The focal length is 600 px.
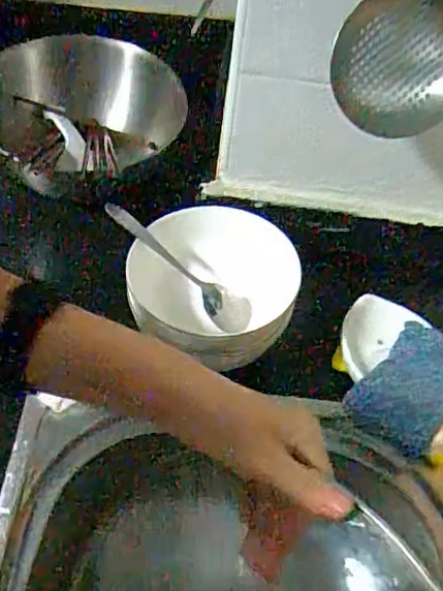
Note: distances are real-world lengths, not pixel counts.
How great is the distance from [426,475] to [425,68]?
354mm

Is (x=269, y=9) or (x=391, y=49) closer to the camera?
(x=391, y=49)

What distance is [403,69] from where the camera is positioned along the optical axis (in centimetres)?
51.0

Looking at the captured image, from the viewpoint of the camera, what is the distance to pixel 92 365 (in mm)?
566

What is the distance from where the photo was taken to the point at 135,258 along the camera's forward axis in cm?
55.9

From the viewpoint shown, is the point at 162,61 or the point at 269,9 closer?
the point at 269,9

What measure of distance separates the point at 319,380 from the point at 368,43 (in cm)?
36.5

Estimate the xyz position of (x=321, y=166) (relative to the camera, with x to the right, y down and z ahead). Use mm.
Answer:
(101, -131, 617)

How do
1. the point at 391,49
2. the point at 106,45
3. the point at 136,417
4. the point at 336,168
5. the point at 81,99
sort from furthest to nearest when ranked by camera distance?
the point at 81,99, the point at 106,45, the point at 336,168, the point at 136,417, the point at 391,49

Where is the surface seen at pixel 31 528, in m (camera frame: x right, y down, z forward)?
(-0.161, 0.197, 0.498)

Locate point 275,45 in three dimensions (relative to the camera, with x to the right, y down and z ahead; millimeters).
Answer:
(51, -237, 573)

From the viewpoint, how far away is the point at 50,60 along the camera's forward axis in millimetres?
797

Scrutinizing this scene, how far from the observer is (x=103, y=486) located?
1.738 feet

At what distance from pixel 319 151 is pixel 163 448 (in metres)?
0.327

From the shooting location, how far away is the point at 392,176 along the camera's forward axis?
0.619 m

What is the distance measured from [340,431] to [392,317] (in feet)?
0.403

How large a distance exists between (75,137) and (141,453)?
0.366 m

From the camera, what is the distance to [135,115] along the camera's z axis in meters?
0.853

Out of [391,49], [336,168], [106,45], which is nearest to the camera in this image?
[391,49]

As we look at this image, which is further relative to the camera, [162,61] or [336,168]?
[162,61]

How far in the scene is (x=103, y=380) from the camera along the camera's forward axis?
562mm

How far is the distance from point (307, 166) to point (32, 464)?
15.50 inches

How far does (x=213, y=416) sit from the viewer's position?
1.839ft
